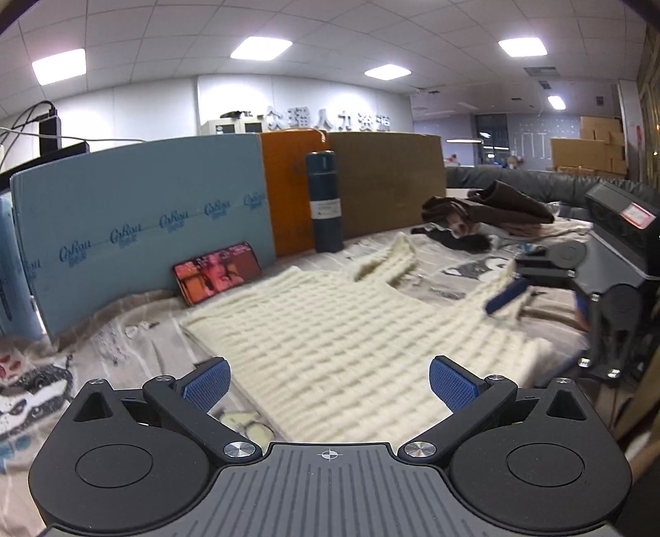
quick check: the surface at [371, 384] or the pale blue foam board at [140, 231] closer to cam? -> That would be the surface at [371, 384].
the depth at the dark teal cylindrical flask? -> Approximately 24.3 inches.
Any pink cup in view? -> no
